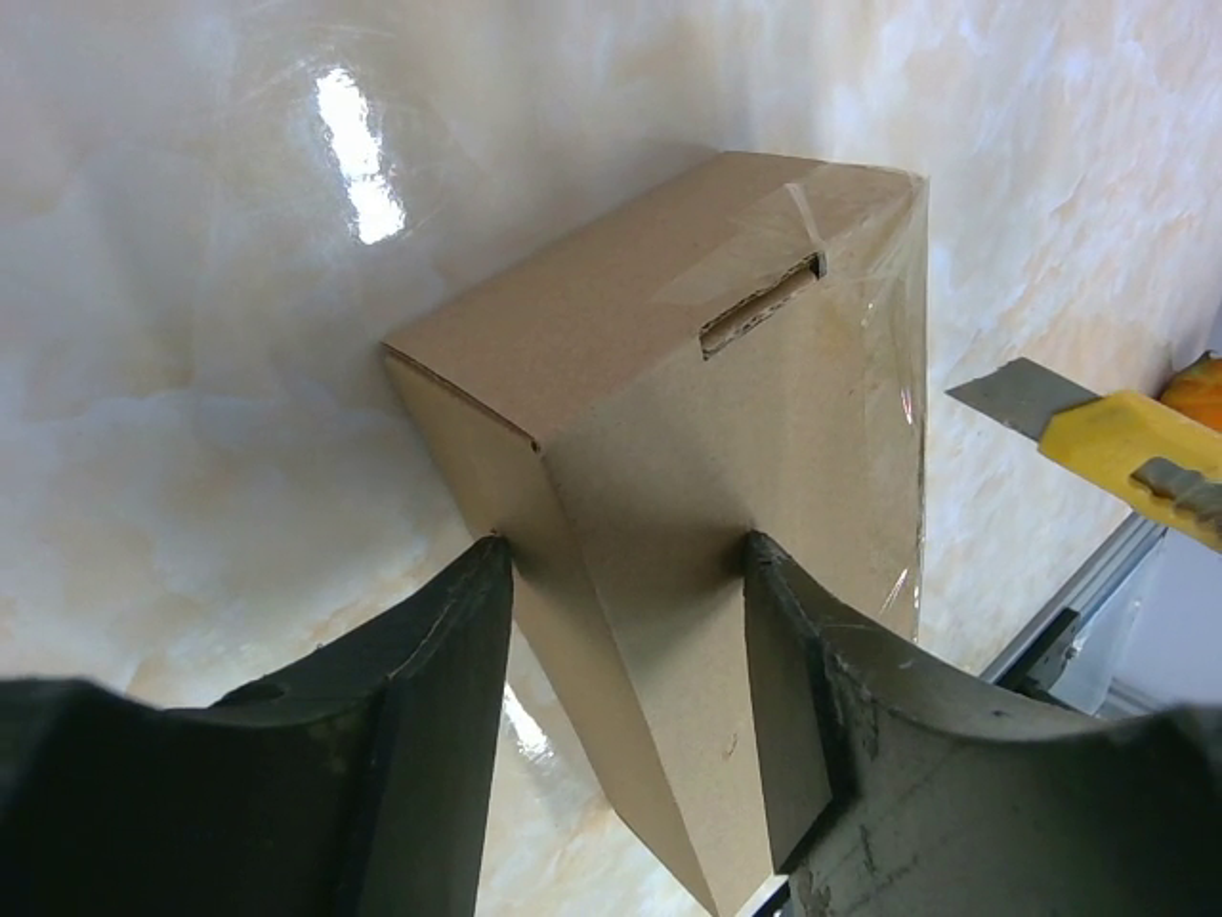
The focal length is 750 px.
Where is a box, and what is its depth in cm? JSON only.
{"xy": [694, 377], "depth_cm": 11.4}
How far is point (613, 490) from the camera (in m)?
0.112
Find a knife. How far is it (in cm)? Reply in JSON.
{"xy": [1121, 440], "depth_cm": 14.7}
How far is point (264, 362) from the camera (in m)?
0.123
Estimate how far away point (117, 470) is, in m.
0.114
